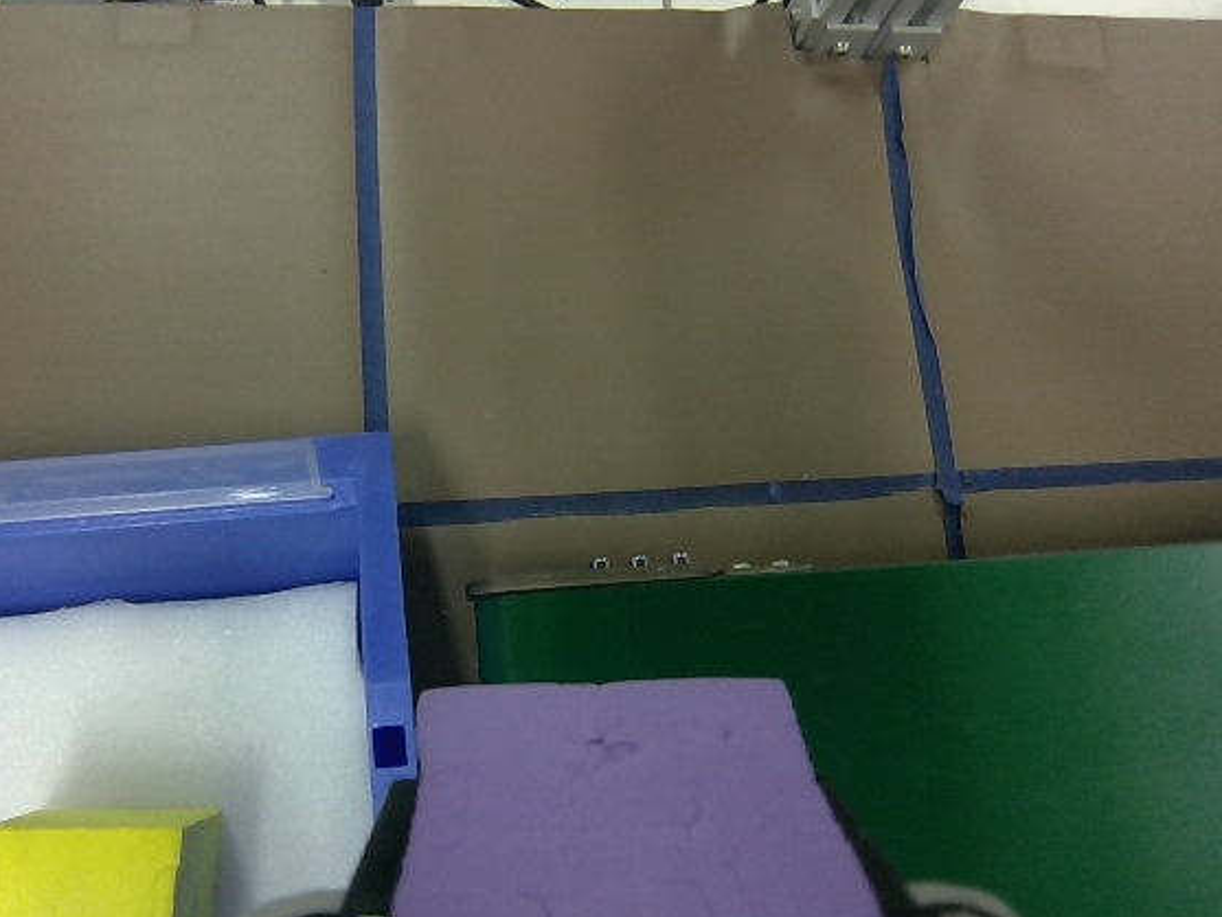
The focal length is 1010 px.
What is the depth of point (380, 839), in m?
0.13
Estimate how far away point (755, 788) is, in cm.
12.9
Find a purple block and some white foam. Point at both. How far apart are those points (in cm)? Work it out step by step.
Purple block: pixel (630, 839), depth ~ 12.1 cm
White foam: pixel (224, 703), depth ~ 37.2 cm
Difference in the image plane ~ 13.0 cm
Depth difference = 37.2 - 12.1 = 25.1 cm
Total distance = sqrt(difference in the image plane**2 + depth difference**2) = sqrt(13.0**2 + 25.1**2) = 28.3 cm
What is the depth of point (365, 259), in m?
0.42
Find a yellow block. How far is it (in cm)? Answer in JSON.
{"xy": [60, 882], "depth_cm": 29.7}
